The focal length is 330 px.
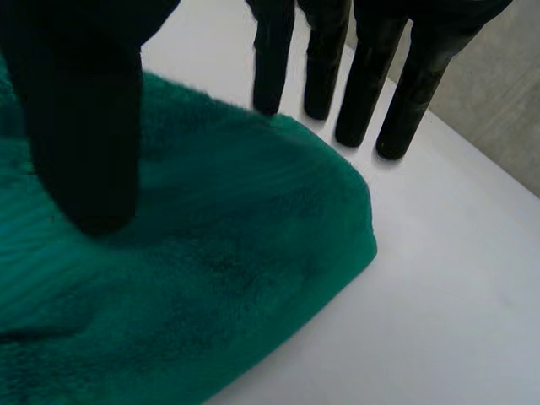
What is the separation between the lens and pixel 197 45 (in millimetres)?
432

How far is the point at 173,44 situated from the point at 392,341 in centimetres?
40.4

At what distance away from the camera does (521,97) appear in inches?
20.19

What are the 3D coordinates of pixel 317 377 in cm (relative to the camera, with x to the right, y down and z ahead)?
(2.7, 9.3, 17.3)

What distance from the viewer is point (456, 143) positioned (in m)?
0.55

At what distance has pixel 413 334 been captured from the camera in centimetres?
21.2

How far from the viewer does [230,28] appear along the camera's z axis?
0.51m

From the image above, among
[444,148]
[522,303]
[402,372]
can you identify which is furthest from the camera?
[444,148]

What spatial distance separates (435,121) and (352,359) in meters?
0.52

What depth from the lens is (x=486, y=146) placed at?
0.56 m

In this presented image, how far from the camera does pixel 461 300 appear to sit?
0.813ft

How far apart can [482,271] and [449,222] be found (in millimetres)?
60

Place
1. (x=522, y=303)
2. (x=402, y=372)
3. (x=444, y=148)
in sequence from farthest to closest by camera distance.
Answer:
(x=444, y=148) > (x=522, y=303) > (x=402, y=372)

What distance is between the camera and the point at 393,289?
0.763ft

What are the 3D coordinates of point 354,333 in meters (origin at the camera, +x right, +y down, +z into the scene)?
(0.052, 0.080, 0.198)

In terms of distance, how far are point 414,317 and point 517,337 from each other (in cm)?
9.1

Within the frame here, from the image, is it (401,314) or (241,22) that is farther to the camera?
(241,22)

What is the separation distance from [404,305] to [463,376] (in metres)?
0.05

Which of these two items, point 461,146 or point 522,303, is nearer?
point 522,303

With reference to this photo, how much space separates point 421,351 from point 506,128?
1.593ft

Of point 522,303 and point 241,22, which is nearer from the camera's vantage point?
point 522,303

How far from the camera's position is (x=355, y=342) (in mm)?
194

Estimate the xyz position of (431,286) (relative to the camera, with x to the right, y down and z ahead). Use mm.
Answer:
(123, 65, 248)
